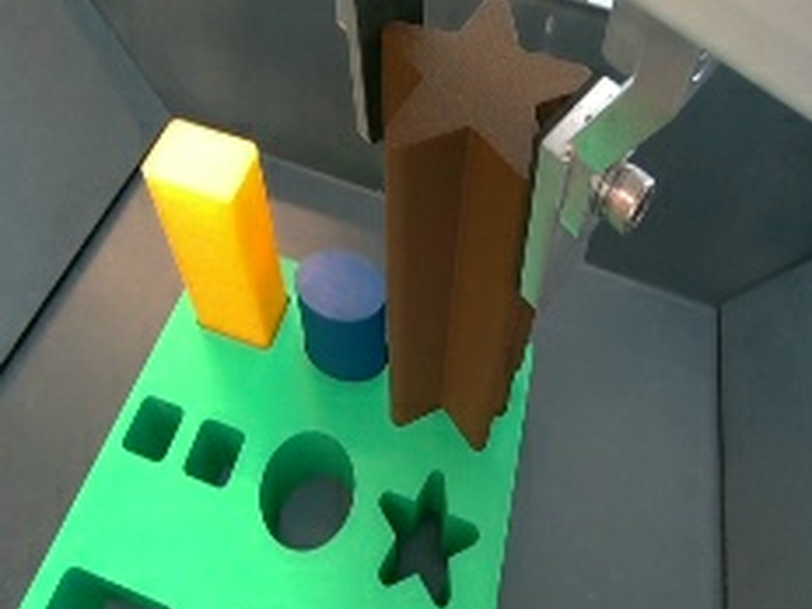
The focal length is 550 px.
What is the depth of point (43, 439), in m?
0.357
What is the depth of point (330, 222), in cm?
45.8
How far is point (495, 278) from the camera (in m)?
0.145
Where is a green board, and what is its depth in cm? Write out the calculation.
Position in the image: (187, 537)
Edge pixels: (74, 509), (497, 571)
Size in the image = sqrt((497 - 74)**2 + (571 - 509)**2) = 428 px
Real size ~ 22.8 cm
Distance = focal length * real size / size in the image = 550 * 22.8 / 428 = 29.3 cm
